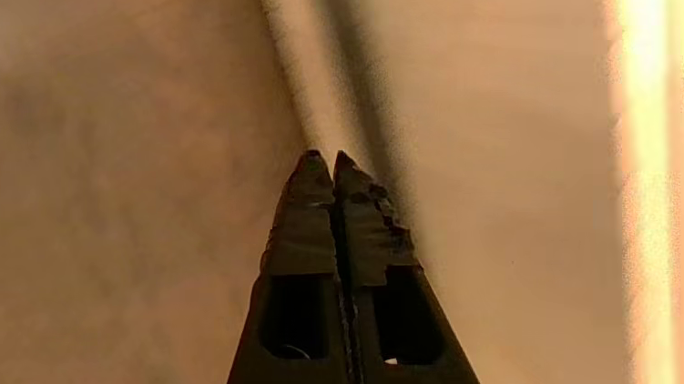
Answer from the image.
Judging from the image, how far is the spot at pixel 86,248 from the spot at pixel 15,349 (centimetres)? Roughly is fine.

Straight line: 12 centimetres.

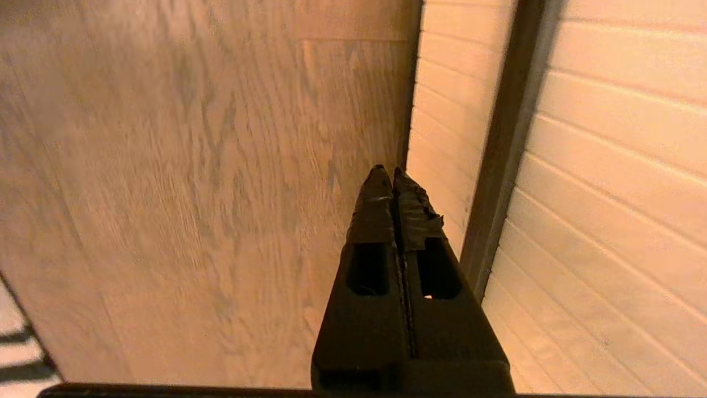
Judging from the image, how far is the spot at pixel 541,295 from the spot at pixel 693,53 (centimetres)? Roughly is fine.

Straight line: 12 centimetres.

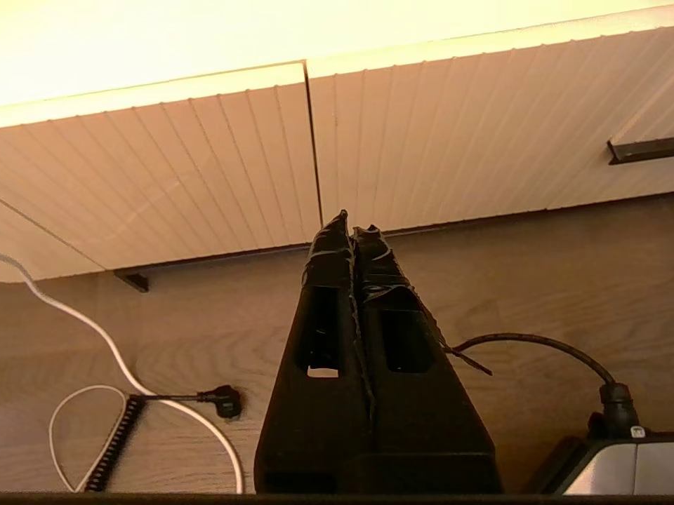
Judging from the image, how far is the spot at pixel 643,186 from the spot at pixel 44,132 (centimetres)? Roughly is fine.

Straight line: 71 centimetres.

